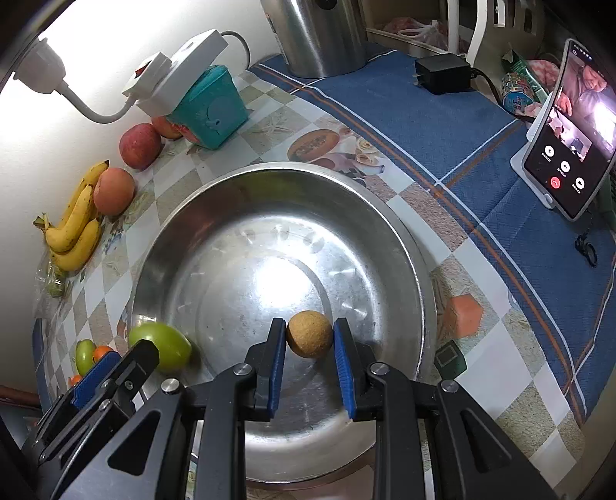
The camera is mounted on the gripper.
Q1. What depth does the camera see the spot at pixel x=467, y=149 at?
A1. 167 millimeters

Q2. Need depth of the spot at pixel x=283, y=265 from the camera.
A2. 177 millimeters

Q3. Measure the spot at pixel x=114, y=242 to the spot at pixel x=467, y=149, straight line.
A3. 441 millimeters

Q4. What's the depth of the spot at pixel x=263, y=113 in this frame?
A4. 248 millimeters

